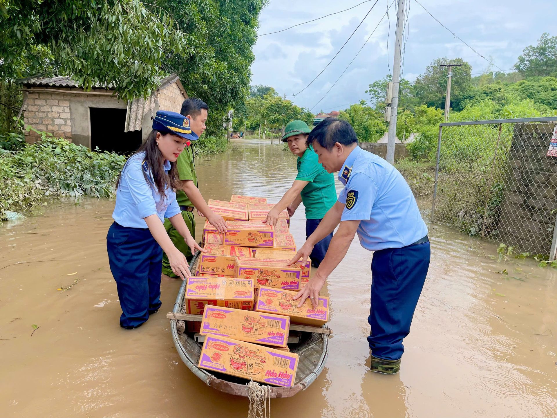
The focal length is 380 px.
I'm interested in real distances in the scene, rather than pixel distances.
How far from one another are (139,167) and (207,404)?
1.74 meters

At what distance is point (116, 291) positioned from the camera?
13.8 ft

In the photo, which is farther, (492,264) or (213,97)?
(213,97)

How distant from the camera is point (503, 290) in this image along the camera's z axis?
471 cm

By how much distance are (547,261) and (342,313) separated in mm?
3553

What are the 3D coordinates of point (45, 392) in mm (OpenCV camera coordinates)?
(-1553, 1220, 2541)

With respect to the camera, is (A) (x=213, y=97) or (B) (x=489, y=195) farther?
(A) (x=213, y=97)

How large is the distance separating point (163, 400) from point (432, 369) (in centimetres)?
209

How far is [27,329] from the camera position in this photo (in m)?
3.31

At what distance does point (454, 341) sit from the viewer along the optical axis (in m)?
3.55

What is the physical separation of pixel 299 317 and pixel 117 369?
1.44 metres

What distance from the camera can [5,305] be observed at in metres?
3.68

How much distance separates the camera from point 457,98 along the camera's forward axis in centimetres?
3853

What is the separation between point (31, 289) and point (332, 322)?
3182 millimetres

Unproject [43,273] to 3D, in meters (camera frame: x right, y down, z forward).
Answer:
(-2.75, 0.76, 4.47)

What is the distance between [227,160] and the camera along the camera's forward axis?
19781 millimetres

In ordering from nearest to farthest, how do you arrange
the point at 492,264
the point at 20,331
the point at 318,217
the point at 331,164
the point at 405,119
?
the point at 331,164 → the point at 20,331 → the point at 318,217 → the point at 492,264 → the point at 405,119

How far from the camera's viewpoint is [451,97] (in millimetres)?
38969

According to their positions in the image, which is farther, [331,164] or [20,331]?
[20,331]

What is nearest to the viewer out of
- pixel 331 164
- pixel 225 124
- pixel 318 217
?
pixel 331 164

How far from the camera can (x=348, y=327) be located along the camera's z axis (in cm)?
376

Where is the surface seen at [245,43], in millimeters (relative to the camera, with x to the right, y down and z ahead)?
(-1876, -9528, 21922)

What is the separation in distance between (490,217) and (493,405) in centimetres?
477
